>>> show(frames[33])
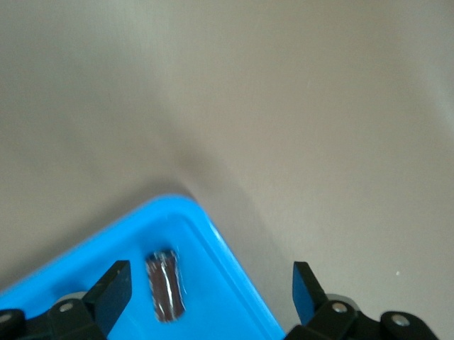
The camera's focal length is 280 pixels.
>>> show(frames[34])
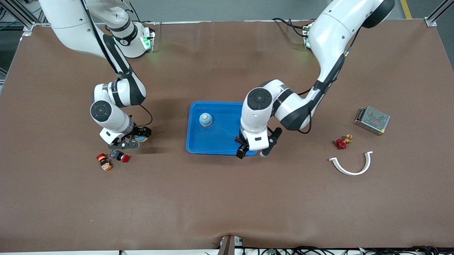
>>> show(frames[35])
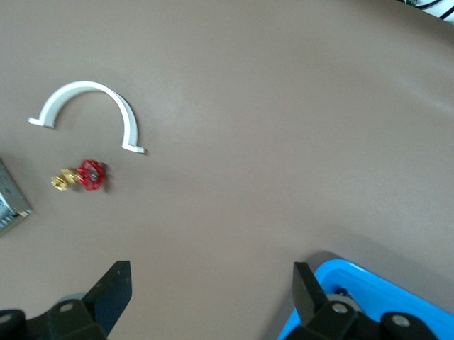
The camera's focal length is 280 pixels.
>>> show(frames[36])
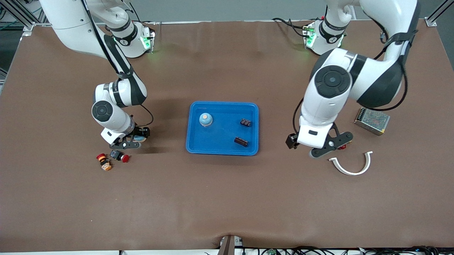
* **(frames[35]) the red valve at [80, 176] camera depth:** 43cm.
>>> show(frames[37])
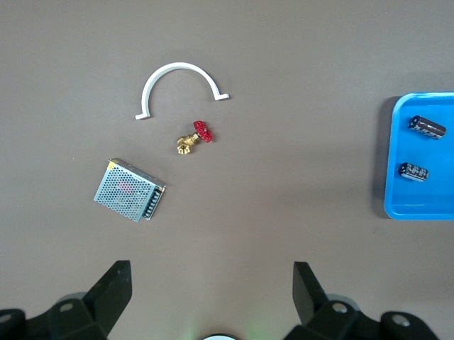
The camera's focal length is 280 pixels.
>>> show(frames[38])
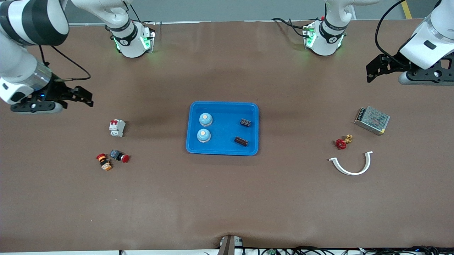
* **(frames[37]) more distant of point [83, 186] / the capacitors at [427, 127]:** Point [83, 186].
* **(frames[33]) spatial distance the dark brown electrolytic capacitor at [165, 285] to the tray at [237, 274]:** 6cm.
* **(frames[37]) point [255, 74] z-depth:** 57cm.
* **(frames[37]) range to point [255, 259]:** 65cm.
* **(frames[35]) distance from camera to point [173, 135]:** 45cm.
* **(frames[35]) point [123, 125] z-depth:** 46cm.
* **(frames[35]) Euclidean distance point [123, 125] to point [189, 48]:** 17cm.
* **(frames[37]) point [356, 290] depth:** 65cm.
